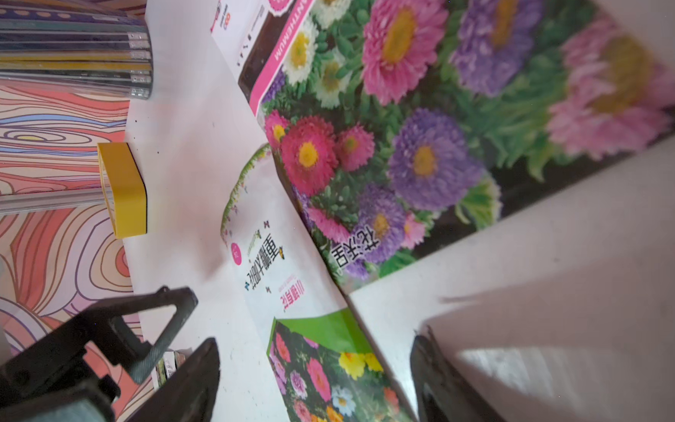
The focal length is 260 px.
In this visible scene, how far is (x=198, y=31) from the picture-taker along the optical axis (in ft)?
0.610

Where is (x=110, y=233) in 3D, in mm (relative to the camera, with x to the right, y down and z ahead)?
(-650, 59, 685)

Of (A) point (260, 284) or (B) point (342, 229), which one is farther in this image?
(A) point (260, 284)

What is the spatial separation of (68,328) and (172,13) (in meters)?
0.249

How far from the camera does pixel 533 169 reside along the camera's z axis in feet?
0.232

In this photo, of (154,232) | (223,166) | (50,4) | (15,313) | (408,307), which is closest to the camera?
(408,307)

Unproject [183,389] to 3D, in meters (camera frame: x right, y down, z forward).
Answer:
(-0.041, 0.044, 0.066)

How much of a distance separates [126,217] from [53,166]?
0.352m

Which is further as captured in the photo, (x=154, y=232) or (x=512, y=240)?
(x=154, y=232)

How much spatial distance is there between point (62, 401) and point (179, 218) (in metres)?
0.207

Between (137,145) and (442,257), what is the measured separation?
1.534ft

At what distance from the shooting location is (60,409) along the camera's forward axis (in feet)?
0.333

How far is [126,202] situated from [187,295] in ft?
0.911

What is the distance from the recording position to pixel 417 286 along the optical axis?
9.9cm

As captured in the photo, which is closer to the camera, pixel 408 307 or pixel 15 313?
pixel 408 307

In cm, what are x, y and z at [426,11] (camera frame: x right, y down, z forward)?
(2.7, -5.8, 8.1)

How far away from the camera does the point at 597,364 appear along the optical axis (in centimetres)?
7.0

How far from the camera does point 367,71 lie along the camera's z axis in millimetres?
97

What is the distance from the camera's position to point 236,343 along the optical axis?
0.223 m

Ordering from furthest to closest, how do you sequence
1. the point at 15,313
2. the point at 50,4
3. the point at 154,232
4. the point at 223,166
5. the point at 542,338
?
the point at 15,313 → the point at 154,232 → the point at 50,4 → the point at 223,166 → the point at 542,338

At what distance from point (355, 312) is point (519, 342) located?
0.204ft

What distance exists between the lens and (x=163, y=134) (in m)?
0.284

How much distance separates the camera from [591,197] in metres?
0.065
